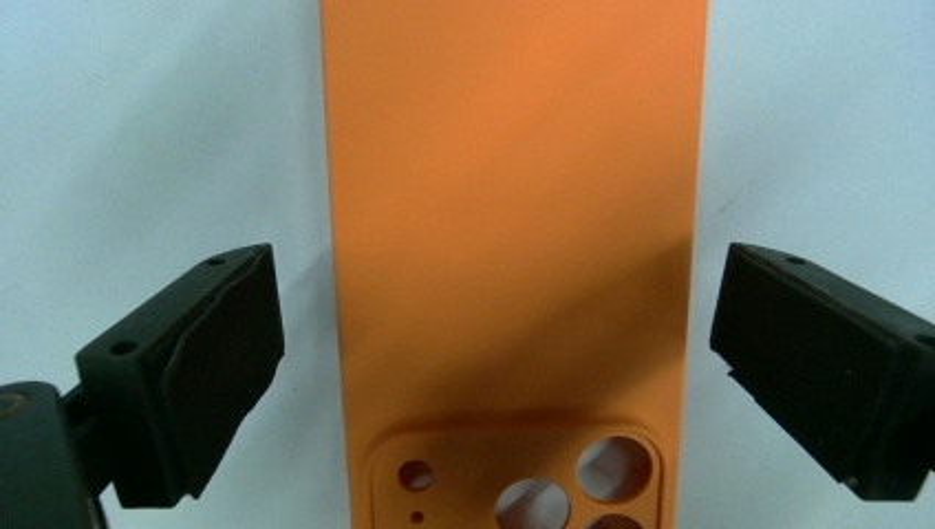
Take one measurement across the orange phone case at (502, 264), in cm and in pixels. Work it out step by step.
Actual size ≈ 6.9 cm
Edges: (336, 264), (689, 264)
Size in pixels = 689 - 336 = 353 px
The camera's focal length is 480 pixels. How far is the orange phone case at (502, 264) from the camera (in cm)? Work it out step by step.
Depth = focal length × actual size / size in pixels = 480 × 6.9 / 353 = 9.4 cm
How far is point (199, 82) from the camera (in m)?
0.103
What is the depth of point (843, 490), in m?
0.124
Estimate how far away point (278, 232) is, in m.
0.109
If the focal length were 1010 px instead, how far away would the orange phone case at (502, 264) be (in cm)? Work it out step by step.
Depth = focal length × actual size / size in pixels = 1010 × 6.9 / 353 = 19.7 cm
